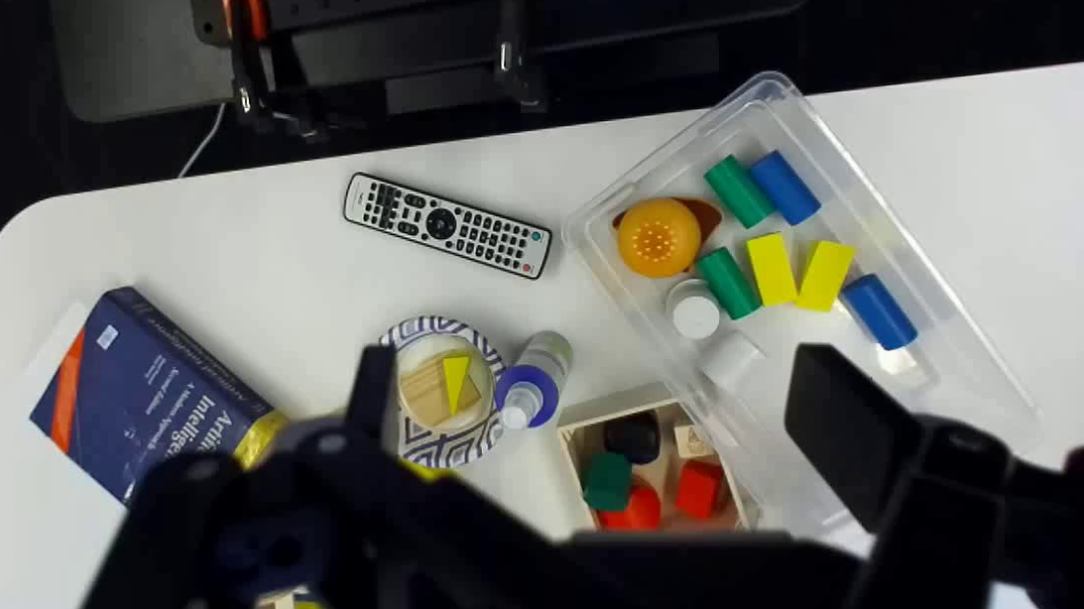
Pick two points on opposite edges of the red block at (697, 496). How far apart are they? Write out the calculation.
Real span ≈ 5.2 cm
Opposite edges: (695, 519), (702, 462)
Span in the image = √((702 - 695)² + (519 - 462)²) = 57 px
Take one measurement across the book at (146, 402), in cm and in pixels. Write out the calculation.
Real span ≈ 19.1 cm
Opposite edges: (86, 474), (196, 343)
Span in the image = √((196 - 86)² + (474 - 343)²) = 171 px
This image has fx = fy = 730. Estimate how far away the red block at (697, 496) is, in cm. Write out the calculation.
Depth = focal length · real span / span in the image = 730 · 5.2 / 57 = 66.6 cm
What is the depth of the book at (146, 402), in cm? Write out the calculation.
Depth = focal length · real span / span in the image = 730 · 19.1 / 171 = 81.5 cm
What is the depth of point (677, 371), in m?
0.675
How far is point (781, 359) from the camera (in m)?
0.654
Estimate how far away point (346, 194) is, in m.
0.715
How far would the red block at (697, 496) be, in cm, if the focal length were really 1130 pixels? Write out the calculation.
Depth = focal length · real span / span in the image = 1130 · 5.2 / 57 = 103.1 cm
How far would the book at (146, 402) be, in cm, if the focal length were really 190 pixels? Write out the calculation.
Depth = focal length · real span / span in the image = 190 · 19.1 / 171 = 21.2 cm
